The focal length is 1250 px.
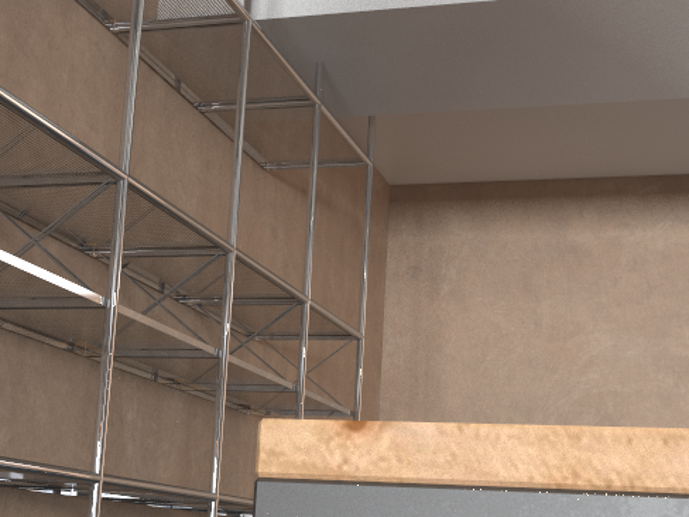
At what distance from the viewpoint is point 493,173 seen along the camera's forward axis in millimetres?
5554

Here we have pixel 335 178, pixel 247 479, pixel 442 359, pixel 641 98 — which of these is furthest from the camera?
pixel 442 359

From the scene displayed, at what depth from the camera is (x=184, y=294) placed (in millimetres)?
3468

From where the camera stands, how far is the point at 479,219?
5.65 meters

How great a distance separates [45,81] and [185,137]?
2.55ft

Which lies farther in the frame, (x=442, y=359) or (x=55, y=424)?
(x=442, y=359)

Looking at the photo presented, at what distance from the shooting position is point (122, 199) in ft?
7.74

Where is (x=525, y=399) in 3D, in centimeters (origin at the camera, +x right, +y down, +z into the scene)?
(78, 61, 539)

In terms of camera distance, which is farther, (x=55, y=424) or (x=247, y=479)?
(x=247, y=479)

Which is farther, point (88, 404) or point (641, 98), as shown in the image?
point (641, 98)

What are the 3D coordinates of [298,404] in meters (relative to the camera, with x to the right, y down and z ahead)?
(-0.12, 0.39, 3.35)

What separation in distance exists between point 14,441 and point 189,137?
123cm

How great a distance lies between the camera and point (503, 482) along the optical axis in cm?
47

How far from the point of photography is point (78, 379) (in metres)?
2.94

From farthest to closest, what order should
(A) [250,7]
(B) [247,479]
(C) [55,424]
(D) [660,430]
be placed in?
(B) [247,479], (A) [250,7], (C) [55,424], (D) [660,430]

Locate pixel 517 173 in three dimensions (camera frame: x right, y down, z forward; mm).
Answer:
(756, -371, 5538)

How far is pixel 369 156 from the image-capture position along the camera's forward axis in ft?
13.4

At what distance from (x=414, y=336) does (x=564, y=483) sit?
514 centimetres

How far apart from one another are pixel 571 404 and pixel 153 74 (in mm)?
2692

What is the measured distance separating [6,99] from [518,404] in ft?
12.3

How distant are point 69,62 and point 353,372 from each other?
2520mm

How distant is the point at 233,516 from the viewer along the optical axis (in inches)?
151

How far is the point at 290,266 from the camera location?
14.5 feet
